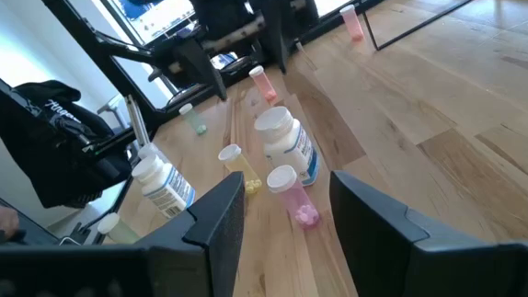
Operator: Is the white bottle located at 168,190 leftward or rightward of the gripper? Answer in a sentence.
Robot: For the white bottle located at 168,190, it's left.
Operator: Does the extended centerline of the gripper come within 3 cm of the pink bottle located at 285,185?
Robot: No.
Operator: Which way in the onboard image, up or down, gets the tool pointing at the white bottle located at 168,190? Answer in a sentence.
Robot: Shift down.
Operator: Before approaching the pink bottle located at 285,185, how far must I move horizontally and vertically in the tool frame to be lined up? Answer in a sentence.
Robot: Go 0.8 cm right and 7.4 cm down.
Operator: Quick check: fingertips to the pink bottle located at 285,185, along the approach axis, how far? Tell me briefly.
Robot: About 12.4 cm, forward only.
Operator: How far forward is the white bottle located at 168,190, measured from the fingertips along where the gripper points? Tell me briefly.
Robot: 22.8 cm in the pointing direction.
